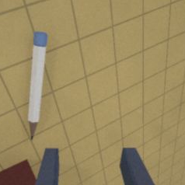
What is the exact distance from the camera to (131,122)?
0.236m

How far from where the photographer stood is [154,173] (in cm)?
32.1

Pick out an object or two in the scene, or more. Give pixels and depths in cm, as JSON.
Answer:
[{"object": "pencil", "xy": [36, 79], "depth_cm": 14.1}]

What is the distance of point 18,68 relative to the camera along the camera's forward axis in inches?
5.48

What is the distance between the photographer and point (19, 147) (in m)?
0.164

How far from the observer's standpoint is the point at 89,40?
0.537 ft

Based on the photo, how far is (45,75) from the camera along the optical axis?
0.503 ft

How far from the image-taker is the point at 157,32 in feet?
0.662
